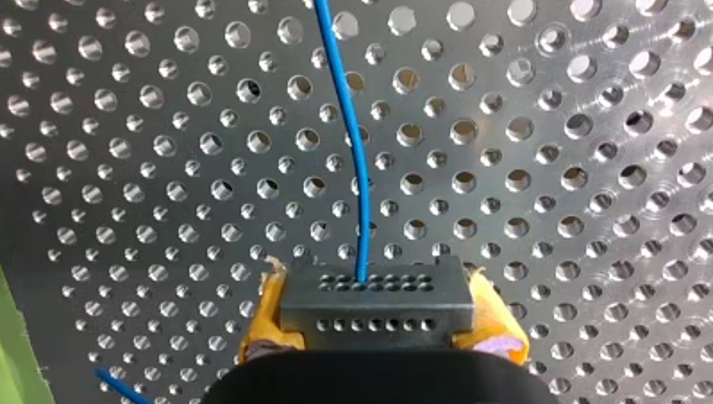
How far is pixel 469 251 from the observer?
22.1 cm

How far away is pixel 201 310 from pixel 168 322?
2.0 cm

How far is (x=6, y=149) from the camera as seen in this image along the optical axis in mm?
236

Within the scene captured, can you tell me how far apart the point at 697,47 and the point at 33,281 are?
11.74 inches

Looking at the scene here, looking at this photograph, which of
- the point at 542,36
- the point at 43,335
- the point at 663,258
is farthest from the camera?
the point at 43,335

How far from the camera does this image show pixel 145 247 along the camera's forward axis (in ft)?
0.807

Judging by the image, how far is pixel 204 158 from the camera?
22.3 centimetres

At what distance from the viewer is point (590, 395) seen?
241mm

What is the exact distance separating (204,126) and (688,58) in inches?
6.93

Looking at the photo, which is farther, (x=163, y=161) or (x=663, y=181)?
(x=163, y=161)

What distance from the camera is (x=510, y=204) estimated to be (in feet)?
0.690

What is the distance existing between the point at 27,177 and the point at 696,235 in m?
0.279

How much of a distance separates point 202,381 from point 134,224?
91 millimetres

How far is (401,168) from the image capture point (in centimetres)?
21.1

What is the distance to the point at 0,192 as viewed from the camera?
246mm

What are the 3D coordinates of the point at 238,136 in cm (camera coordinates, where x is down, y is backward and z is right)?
(-2.6, -21.7, -4.7)

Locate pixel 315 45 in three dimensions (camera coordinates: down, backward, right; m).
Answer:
(-0.056, -0.197, -0.015)

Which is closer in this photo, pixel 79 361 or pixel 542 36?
pixel 542 36

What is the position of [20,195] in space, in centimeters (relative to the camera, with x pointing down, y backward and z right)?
(-0.3, -24.5, -15.0)

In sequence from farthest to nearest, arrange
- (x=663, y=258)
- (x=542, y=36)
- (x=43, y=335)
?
(x=43, y=335)
(x=663, y=258)
(x=542, y=36)

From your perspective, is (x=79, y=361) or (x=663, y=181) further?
(x=79, y=361)

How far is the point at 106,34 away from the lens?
0.208m

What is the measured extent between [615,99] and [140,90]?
6.98 inches
